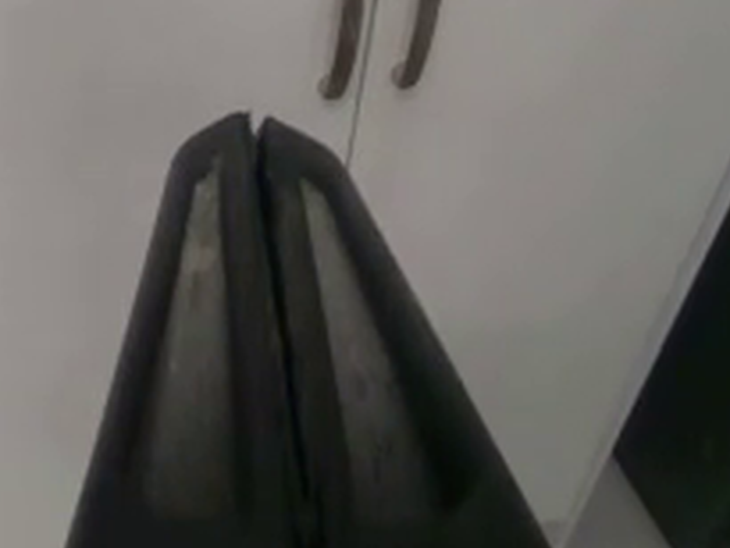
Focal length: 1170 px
**Question:** From the camera, how far is the surface at x=639, y=90? No need to be exact. Tell me briefly.
**Answer:** 0.71 m.

**Question:** From the camera, how far is the surface at x=696, y=186? No need to be exact. Tell me briefly.
**Answer:** 0.80 m.

**Question:** From the camera, how far is the surface at x=140, y=19? No need to be exact. Tell me briefly.
**Answer:** 0.53 m.

